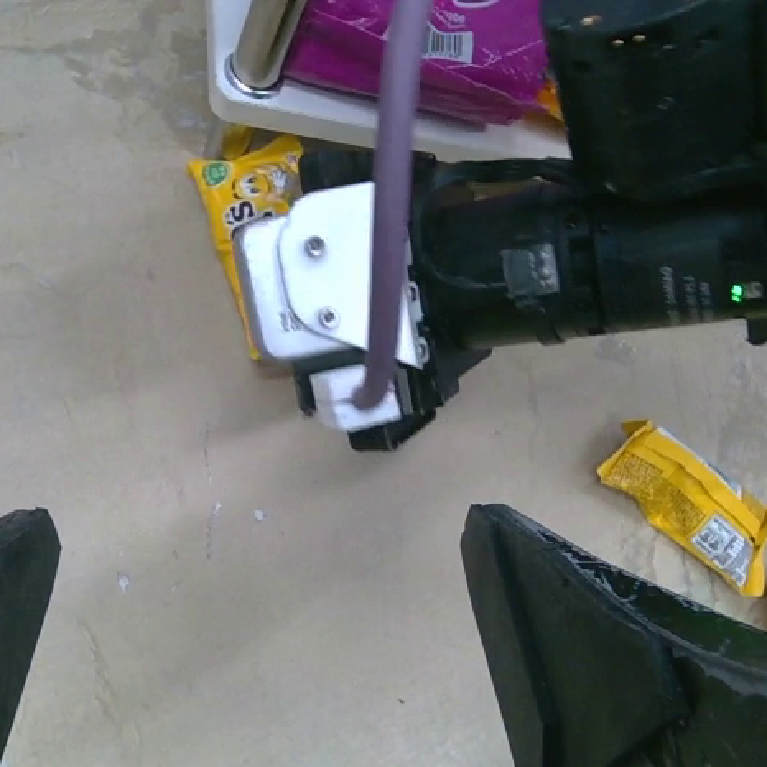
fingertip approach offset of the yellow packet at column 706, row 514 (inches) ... 5.8
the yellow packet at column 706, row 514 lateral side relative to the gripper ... right
